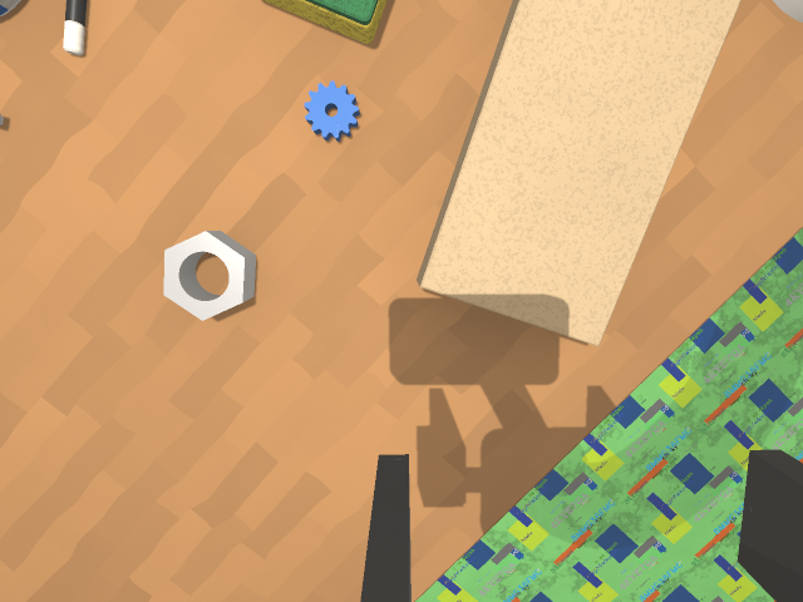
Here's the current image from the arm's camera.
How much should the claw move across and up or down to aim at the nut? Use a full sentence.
The lateral and vertical move bringing the gripper in line with the nut is 0.144 m to the left and 0.025 m up.
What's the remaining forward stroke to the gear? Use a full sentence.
The along-axis distance from the fingertips to the gear works out to 0.158 m.
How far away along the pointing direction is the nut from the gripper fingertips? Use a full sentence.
Projected onto the approach axis, the distance from the fingertips to the nut comes to 0.153 m.
